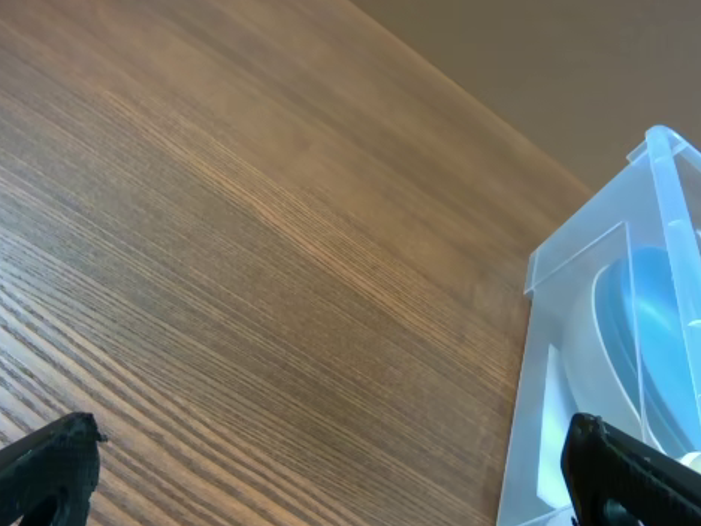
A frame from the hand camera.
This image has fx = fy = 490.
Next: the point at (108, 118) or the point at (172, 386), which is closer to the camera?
The point at (172, 386).
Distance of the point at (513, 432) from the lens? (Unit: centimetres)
~30.0 centimetres.
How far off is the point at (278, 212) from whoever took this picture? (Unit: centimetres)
~30.5 centimetres.
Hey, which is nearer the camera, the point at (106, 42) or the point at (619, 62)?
The point at (106, 42).
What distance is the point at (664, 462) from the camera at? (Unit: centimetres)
~7.3 centimetres.
